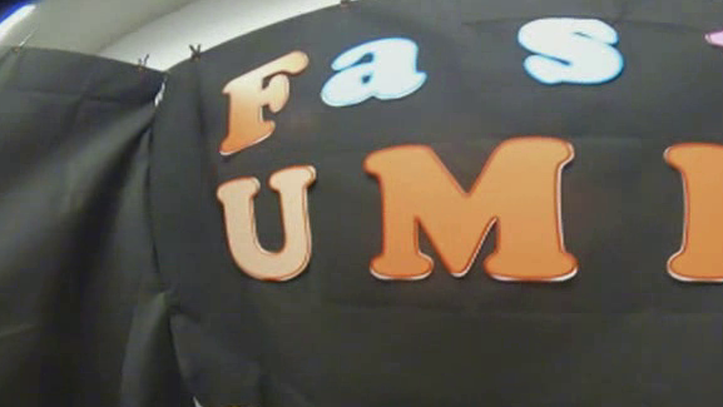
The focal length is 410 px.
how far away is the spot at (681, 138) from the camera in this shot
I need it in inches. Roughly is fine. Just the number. 21
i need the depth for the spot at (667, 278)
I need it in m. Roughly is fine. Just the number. 0.51
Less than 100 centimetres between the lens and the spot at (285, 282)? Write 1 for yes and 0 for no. 1
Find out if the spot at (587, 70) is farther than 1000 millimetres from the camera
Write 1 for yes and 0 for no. 0
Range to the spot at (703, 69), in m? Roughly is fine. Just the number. 0.54
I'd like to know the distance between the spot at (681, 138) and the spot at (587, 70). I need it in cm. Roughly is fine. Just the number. 22
